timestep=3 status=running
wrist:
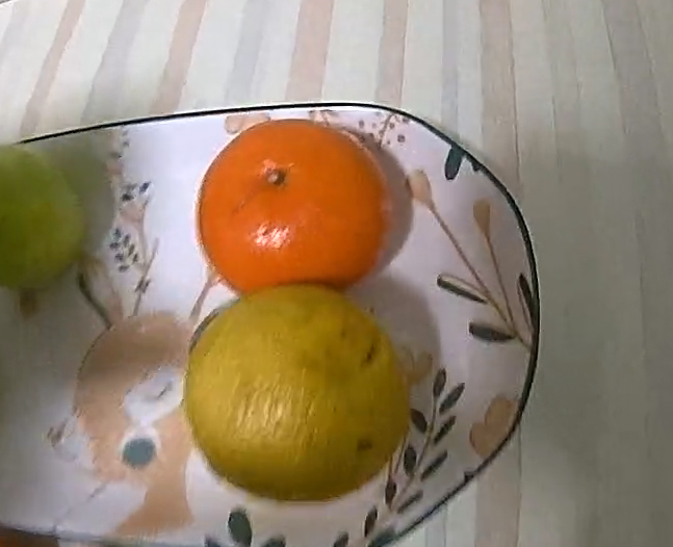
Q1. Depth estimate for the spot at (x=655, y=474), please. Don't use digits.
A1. Nineteen centimetres.

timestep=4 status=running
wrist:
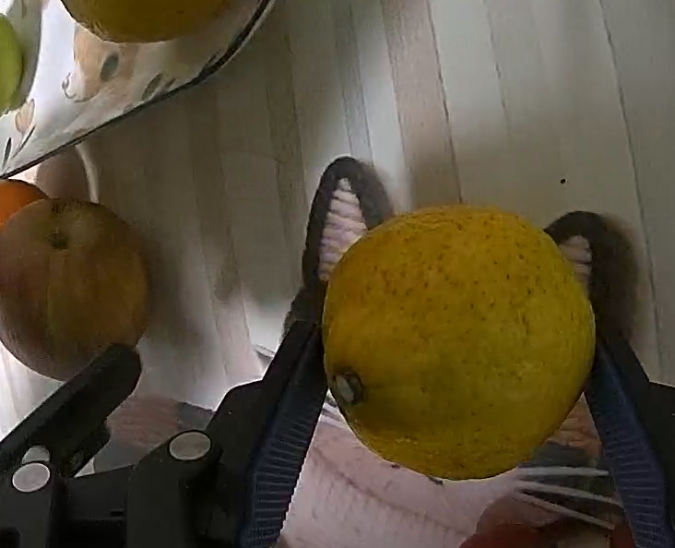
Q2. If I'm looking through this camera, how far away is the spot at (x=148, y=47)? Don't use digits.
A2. Nineteen centimetres.

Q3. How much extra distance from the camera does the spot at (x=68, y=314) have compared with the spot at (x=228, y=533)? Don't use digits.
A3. Ten centimetres.

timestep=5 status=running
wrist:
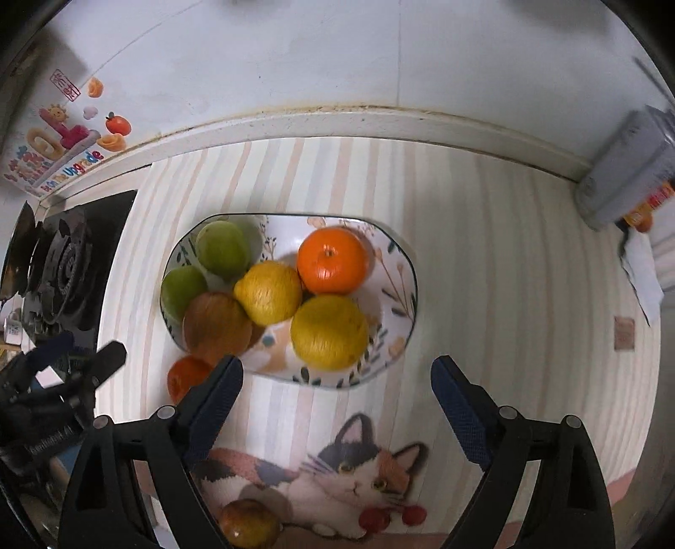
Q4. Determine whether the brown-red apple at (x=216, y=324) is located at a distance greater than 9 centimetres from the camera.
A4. Yes.

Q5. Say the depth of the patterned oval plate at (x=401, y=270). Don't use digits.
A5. Twenty-three centimetres.

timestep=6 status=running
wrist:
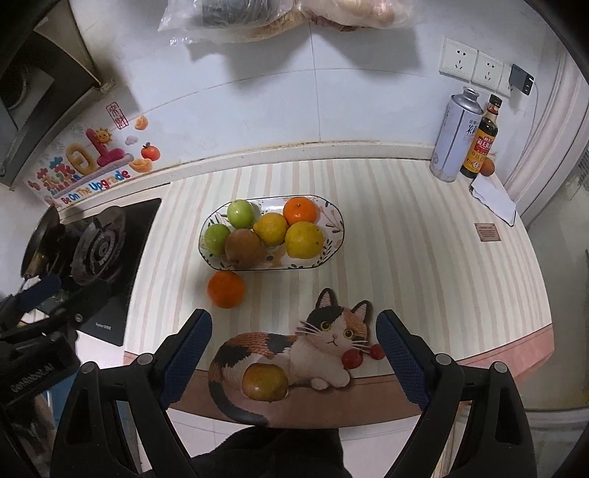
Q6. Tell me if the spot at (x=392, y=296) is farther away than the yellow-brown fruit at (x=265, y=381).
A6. Yes.

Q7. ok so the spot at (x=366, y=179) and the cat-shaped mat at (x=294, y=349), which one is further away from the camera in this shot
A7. The spot at (x=366, y=179).

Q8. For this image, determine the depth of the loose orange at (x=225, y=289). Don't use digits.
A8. Thirty-five centimetres.

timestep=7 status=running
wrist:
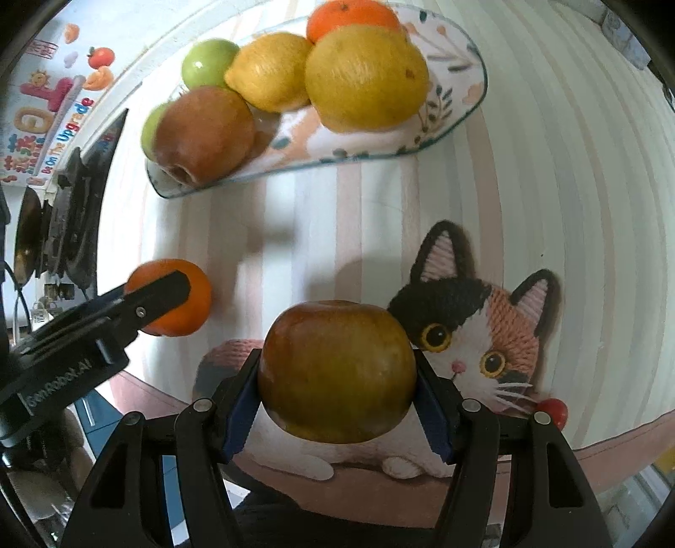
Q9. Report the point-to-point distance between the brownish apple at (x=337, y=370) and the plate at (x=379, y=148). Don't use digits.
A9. Eleven centimetres.

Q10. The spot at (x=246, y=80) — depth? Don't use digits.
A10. Eleven centimetres.

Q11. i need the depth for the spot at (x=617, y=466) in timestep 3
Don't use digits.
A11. Nineteen centimetres.

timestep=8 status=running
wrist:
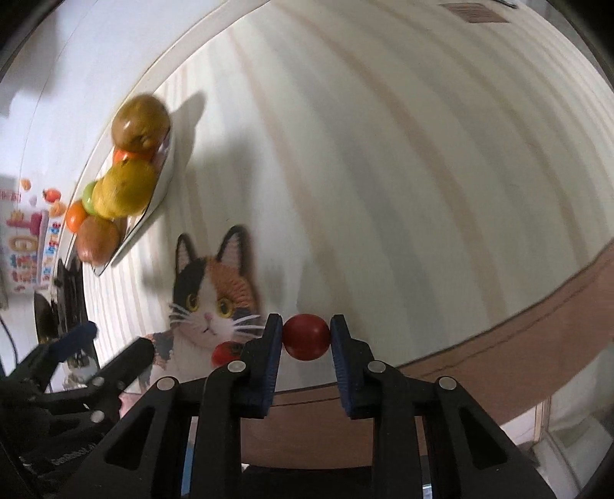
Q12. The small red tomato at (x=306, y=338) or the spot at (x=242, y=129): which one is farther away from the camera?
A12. The spot at (x=242, y=129).

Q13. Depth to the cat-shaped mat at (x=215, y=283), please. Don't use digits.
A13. Eighteen centimetres.

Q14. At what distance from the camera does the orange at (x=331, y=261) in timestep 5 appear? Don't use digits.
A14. Twenty-one centimetres.

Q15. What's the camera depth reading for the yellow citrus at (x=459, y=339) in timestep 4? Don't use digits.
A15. Nine centimetres.

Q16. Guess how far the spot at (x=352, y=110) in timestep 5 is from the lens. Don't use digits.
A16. Twenty-six centimetres.

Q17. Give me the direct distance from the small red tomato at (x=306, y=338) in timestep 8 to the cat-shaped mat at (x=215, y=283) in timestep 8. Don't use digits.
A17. Ten centimetres.

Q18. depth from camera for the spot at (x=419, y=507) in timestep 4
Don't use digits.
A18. Sixteen centimetres.

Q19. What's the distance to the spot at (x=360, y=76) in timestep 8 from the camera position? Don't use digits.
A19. Fourteen centimetres.

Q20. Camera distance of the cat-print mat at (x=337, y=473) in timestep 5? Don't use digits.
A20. Twenty-two centimetres.

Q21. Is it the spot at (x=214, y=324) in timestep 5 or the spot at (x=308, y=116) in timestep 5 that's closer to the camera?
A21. The spot at (x=214, y=324) in timestep 5.

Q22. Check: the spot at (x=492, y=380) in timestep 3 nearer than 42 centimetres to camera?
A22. Yes.

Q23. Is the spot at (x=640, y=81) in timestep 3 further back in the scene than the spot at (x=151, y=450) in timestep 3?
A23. Yes.

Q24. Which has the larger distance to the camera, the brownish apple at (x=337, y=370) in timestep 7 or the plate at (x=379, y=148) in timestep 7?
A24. The plate.

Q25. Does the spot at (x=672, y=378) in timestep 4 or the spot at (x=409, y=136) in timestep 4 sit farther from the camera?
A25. The spot at (x=409, y=136) in timestep 4.

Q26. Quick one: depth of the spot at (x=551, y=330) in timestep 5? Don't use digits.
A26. Twenty-two centimetres.

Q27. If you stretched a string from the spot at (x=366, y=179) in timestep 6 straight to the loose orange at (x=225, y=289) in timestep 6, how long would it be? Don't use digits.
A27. Thirty-eight centimetres.

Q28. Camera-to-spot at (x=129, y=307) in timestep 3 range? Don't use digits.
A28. Twenty-four centimetres.

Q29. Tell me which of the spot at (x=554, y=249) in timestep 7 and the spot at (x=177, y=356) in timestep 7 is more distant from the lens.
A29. The spot at (x=177, y=356) in timestep 7.

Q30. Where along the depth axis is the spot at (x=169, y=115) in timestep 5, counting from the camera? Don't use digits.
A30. Twenty-seven centimetres.

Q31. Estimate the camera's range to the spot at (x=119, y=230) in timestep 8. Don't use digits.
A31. Twenty-three centimetres.

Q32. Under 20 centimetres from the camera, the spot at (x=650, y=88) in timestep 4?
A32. Yes.

